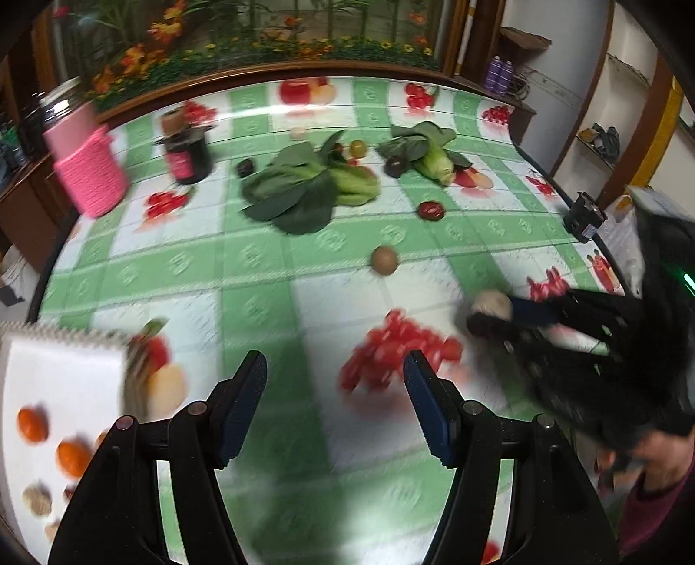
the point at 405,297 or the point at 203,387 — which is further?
the point at 405,297

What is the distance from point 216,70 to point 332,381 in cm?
115.2

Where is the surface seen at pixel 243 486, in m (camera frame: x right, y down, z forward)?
(-0.055, 0.121, 0.121)

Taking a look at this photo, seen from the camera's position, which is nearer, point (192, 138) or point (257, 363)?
point (257, 363)

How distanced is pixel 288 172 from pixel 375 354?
0.18 m

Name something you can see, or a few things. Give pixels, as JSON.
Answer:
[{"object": "white striped-rim tray", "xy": [65, 374]}]

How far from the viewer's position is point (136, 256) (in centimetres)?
20.7

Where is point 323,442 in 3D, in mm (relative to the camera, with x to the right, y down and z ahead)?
(-7, 95, 142)

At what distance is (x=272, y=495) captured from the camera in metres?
0.12

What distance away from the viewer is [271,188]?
0.24m

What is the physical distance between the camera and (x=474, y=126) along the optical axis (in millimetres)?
402

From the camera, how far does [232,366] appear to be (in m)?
0.16

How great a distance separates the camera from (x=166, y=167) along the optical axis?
0.965ft

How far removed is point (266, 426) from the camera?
145mm

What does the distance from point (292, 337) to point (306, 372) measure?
26 millimetres

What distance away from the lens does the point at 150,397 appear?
14.3cm

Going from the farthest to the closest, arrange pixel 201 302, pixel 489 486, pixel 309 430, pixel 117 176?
pixel 117 176 > pixel 201 302 > pixel 309 430 > pixel 489 486

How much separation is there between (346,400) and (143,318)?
0.17m
